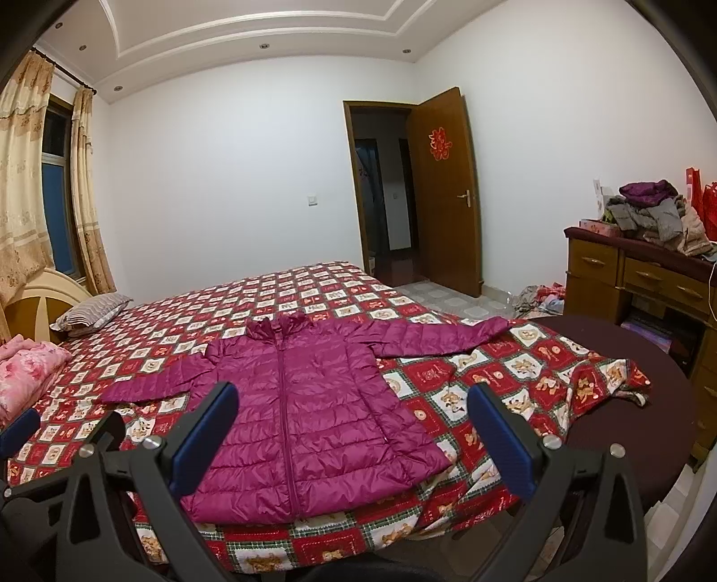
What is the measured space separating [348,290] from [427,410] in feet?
2.463

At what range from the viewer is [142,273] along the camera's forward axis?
205.9 cm

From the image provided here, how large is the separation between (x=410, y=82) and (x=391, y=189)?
6.109ft

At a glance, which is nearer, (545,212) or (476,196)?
(545,212)

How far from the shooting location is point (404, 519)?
288mm

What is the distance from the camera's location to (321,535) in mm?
269

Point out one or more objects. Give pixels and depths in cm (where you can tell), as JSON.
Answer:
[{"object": "red checked sheet", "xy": [516, 371], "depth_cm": 46.6}, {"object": "magenta quilted puffer jacket", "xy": [305, 403], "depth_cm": 48.6}, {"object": "wooden dresser", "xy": [628, 277]}, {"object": "open door", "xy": [448, 192], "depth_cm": 243.7}]

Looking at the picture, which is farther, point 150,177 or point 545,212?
point 150,177

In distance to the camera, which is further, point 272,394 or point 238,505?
point 272,394

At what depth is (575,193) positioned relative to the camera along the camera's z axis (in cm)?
119.9

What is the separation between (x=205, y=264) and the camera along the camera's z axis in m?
2.283

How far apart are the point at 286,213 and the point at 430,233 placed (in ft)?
5.221

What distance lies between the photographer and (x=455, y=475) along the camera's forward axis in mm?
329

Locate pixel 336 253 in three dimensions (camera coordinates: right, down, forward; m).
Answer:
(-0.149, -0.512, 2.703)

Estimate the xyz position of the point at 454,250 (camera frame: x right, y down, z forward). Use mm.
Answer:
(1053, -557, 2653)

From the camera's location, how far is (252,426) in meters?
0.430

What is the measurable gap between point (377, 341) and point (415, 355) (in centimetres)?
10.5

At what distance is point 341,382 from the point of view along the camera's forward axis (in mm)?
535
